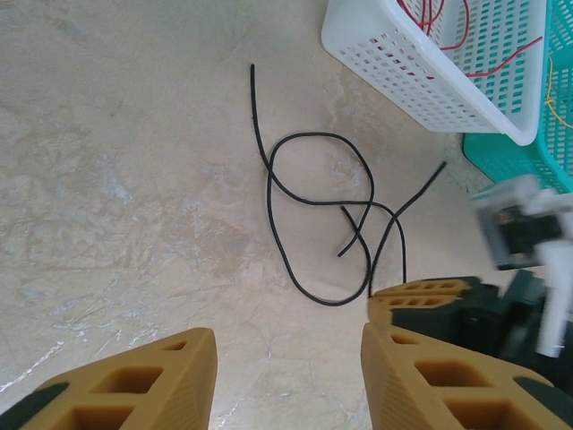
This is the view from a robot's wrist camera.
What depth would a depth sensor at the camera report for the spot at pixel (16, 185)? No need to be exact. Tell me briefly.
Its depth is about 197 mm.

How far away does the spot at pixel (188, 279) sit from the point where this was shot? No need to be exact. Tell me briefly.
Approximately 249 mm.

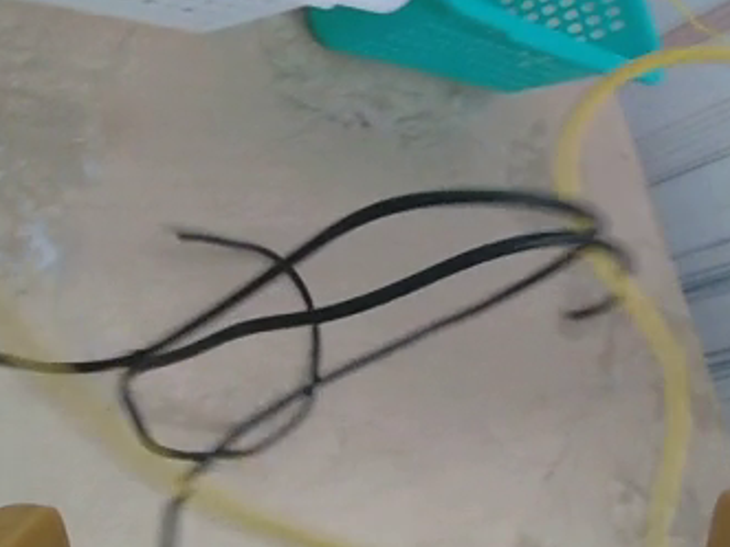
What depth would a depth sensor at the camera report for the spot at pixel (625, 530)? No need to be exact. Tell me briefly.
Its depth is about 556 mm.

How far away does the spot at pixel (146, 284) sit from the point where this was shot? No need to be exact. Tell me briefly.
Approximately 351 mm.

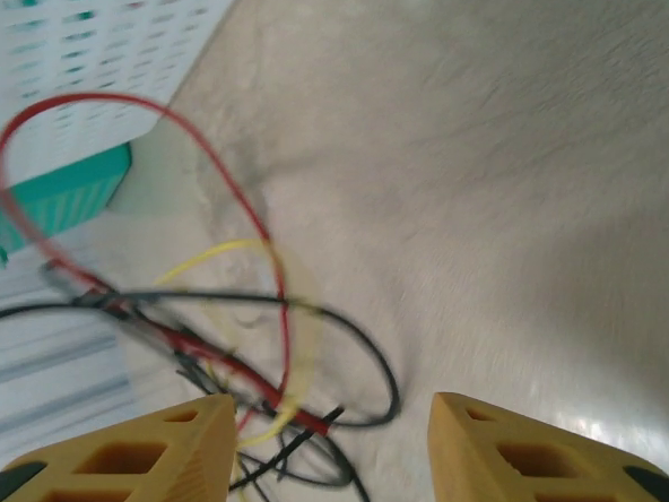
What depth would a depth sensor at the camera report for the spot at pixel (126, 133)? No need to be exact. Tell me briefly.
Its depth is about 246 mm.

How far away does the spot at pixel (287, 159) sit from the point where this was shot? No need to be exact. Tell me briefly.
Approximately 172 mm.

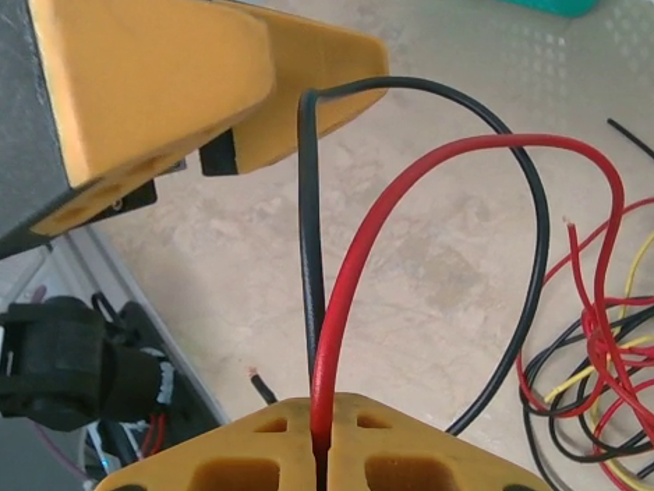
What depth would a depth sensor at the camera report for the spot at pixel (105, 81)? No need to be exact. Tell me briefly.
Its depth is about 85 mm.

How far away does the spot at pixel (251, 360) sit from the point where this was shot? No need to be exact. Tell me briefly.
Approximately 460 mm.

